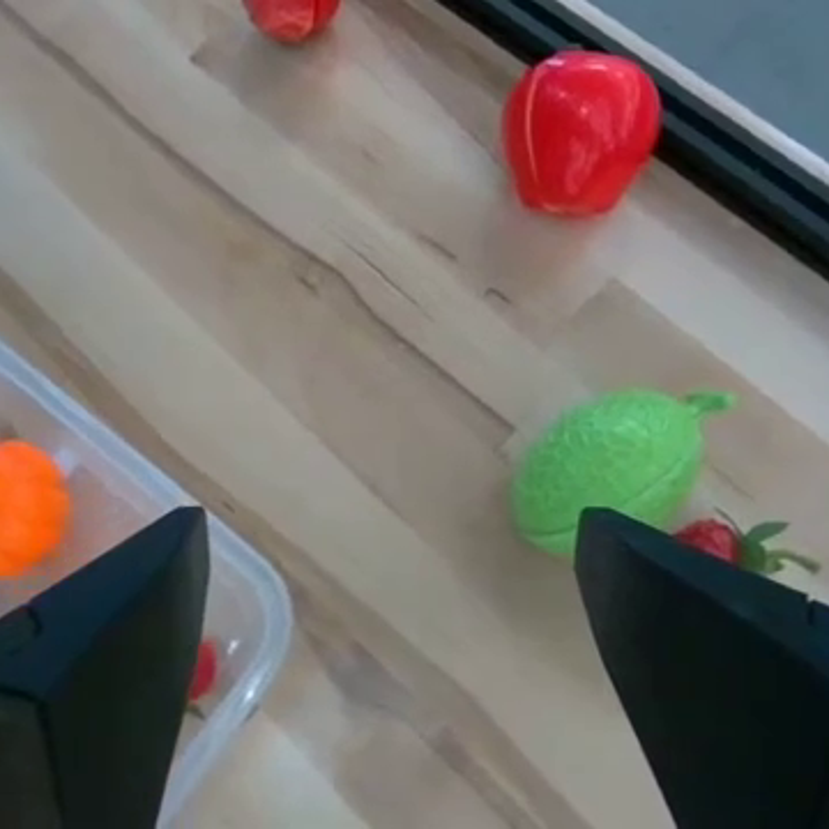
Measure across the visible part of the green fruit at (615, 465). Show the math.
Real size: about 6.7 cm
Endpoints: (511, 497), (703, 440)
Size in pixels = sqrt((703 - 511)^2 + (497 - 440)^2) = 200 px
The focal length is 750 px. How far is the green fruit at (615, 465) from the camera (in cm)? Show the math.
Distance = focal length * real size / size in pixels = 750 * 6.7 / 200 = 25.1 cm
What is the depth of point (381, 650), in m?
0.29
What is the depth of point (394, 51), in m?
0.34
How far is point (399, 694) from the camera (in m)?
0.28
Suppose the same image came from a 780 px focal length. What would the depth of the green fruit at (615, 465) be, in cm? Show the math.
Distance = focal length * real size / size in pixels = 780 * 6.7 / 200 = 26.1 cm
